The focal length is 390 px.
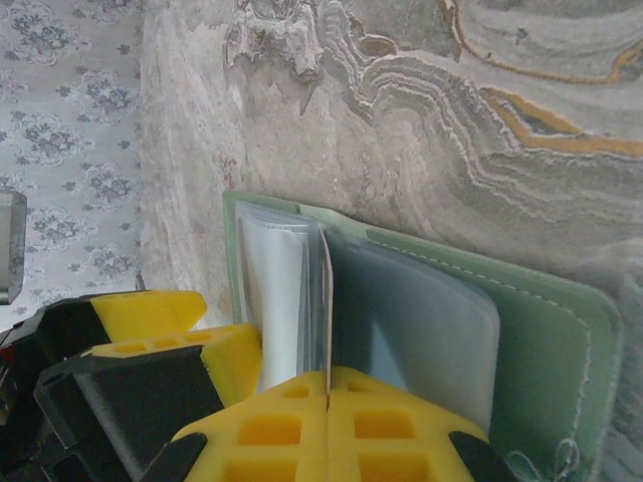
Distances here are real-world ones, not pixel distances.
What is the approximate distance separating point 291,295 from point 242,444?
80 millimetres

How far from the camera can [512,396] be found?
77 millimetres

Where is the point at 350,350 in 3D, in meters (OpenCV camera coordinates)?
(0.008, 0.034, 0.121)

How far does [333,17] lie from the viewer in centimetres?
12.2

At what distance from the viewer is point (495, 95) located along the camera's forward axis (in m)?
0.077

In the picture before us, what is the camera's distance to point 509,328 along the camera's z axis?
0.250ft

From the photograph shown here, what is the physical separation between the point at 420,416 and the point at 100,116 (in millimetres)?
551

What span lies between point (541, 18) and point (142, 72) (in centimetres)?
46.1

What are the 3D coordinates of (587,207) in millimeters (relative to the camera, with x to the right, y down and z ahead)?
(44, -6, 64)

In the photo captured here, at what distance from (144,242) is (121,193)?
96 millimetres

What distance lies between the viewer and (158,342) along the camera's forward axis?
5.56 inches

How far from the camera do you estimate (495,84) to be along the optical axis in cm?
7.7

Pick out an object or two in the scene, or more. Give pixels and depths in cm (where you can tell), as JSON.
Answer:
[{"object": "clear sleeve", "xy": [320, 291]}, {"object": "card holder", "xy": [542, 331], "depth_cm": 7.1}]

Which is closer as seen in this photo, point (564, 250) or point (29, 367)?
point (564, 250)

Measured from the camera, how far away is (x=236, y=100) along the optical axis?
0.644 feet

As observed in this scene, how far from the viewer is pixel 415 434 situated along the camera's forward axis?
2.57 inches

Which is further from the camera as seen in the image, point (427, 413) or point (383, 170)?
point (383, 170)

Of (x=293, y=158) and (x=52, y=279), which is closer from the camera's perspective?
(x=293, y=158)
